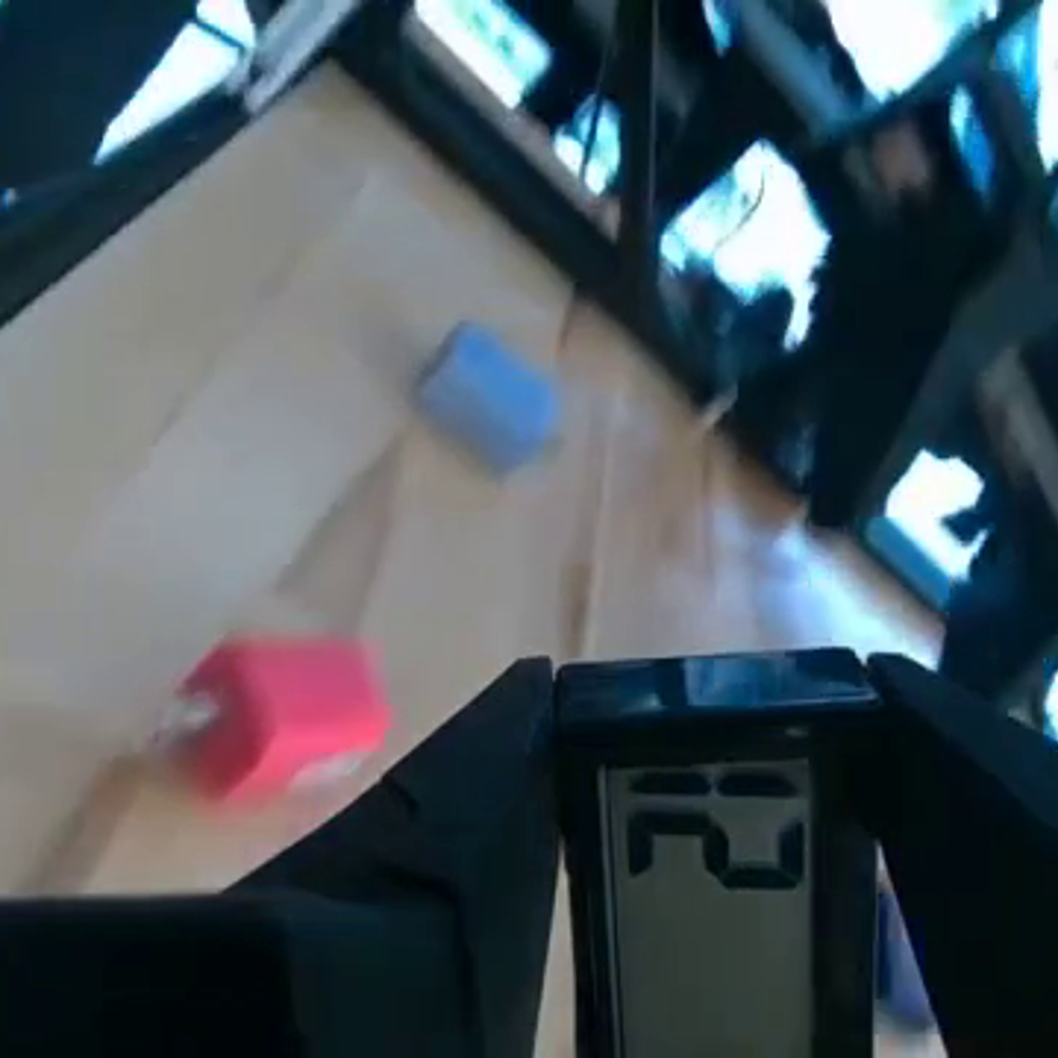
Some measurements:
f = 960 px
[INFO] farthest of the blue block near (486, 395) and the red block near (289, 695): the blue block
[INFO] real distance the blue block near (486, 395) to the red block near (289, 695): 8 in
